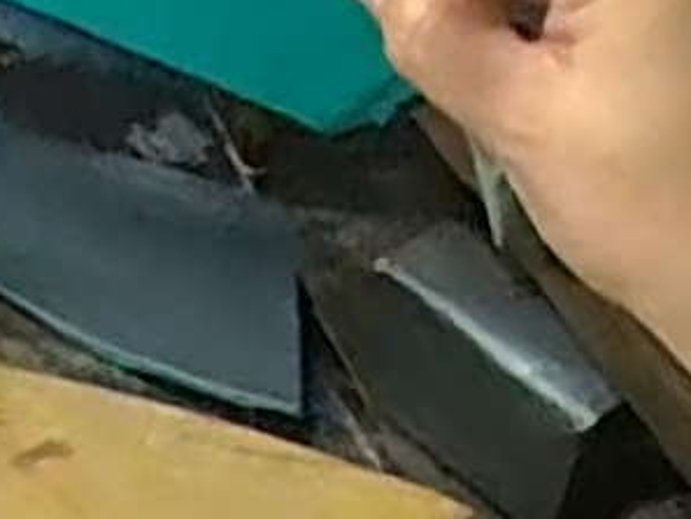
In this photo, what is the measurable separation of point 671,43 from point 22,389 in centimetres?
16.8

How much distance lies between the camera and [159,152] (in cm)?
45.3

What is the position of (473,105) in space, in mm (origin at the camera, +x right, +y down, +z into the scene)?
(24, -29, 319)

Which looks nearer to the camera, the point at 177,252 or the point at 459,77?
the point at 459,77

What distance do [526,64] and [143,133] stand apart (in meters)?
0.17

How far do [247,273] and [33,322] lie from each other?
5.6cm

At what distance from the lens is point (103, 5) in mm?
386

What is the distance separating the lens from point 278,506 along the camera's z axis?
360 millimetres

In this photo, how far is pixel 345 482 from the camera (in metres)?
0.36

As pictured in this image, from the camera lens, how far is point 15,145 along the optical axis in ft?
1.47

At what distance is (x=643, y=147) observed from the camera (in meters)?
0.30

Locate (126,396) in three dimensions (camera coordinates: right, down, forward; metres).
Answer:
(-0.052, 0.032, 0.381)

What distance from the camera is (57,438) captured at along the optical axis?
368 millimetres

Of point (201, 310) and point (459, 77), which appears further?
point (201, 310)

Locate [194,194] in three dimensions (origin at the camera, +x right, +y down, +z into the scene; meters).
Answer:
(-0.041, -0.018, 0.440)

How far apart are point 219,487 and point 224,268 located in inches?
2.81

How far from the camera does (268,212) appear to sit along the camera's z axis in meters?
0.43

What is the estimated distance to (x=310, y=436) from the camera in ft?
1.23

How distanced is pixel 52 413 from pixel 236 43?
9.5 cm
